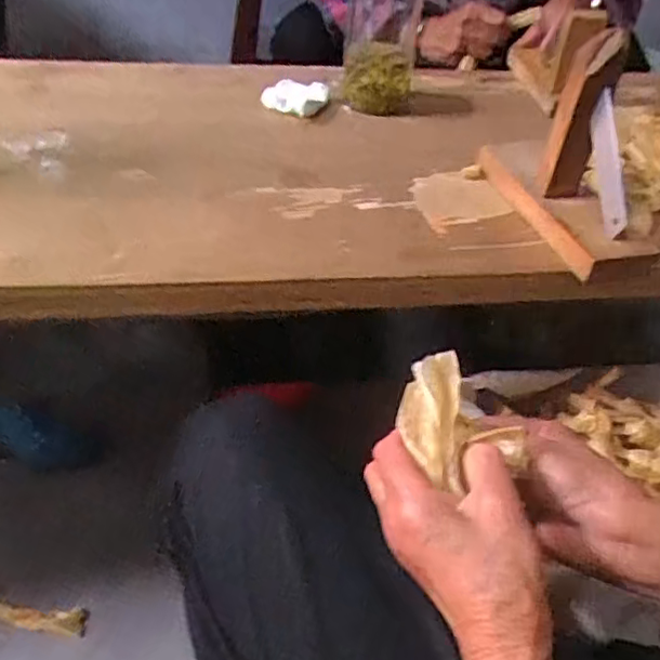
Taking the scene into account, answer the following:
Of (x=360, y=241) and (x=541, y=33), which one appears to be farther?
(x=541, y=33)

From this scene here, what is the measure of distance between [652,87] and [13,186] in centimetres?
66.9

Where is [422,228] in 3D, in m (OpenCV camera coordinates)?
(0.071, -0.078, 0.498)

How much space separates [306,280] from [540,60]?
0.452 m

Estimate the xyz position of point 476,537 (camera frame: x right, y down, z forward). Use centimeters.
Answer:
(6.7, 9.5, 29.8)

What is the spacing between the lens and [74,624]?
0.697 m

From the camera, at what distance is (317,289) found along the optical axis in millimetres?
448

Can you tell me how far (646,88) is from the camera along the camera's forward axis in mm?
729

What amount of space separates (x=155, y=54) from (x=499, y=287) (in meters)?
1.499

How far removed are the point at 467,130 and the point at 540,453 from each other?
0.404m

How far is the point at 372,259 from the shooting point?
1.512ft

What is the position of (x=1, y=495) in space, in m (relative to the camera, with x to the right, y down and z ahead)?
(-0.407, 0.205, 0.803)

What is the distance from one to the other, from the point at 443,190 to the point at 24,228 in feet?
1.079

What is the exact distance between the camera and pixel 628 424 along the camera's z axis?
54.3 centimetres

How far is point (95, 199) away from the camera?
49.0cm

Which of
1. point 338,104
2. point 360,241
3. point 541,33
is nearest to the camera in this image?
point 360,241

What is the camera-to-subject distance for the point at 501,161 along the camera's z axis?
1.849 feet

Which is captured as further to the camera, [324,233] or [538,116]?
[538,116]

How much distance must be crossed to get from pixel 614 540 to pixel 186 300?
0.952 ft

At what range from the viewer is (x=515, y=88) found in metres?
0.726

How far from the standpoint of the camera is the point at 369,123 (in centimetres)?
63.6

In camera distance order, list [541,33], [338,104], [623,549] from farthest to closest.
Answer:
[541,33]
[338,104]
[623,549]

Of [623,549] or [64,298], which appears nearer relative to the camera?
[623,549]
